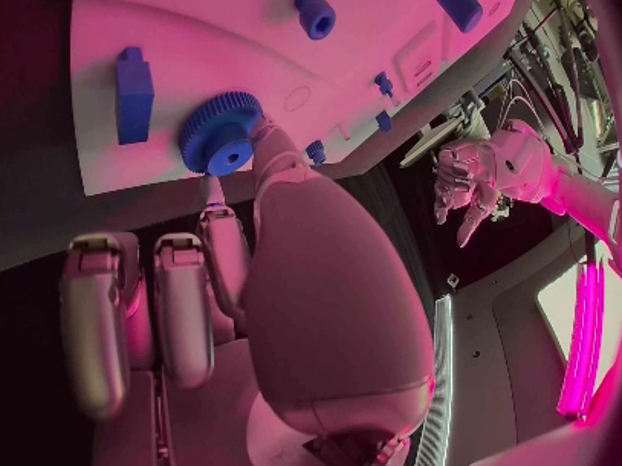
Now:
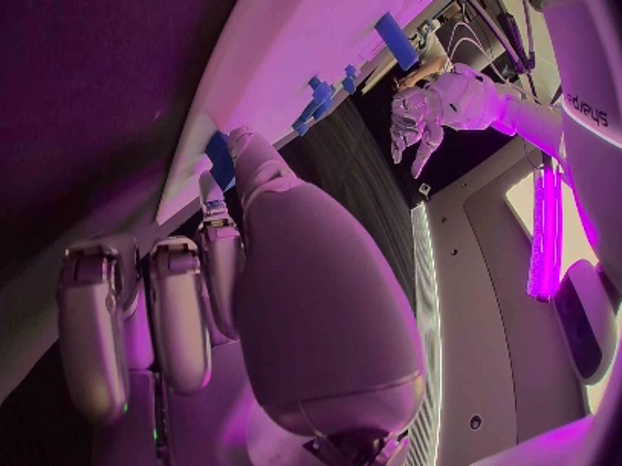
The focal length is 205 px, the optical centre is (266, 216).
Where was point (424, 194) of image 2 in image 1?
[451, 286]
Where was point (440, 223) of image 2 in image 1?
[465, 321]
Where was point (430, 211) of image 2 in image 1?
[455, 306]
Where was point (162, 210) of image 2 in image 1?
[85, 170]
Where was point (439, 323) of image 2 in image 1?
[449, 429]
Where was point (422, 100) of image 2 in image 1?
[474, 154]
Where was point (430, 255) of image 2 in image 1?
[450, 353]
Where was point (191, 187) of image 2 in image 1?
[129, 156]
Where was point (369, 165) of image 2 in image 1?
[398, 245]
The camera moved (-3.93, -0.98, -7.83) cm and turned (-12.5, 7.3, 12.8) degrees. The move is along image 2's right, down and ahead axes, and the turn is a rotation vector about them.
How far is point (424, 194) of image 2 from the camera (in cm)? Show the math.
In image 1: (451, 286)
Lens distortion: too large to triangulate
Estimated depth ≈ 241.8 cm
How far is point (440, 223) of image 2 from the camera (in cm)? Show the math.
In image 1: (465, 321)
Lens distortion: too large to triangulate
Estimated depth ≈ 201.1 cm
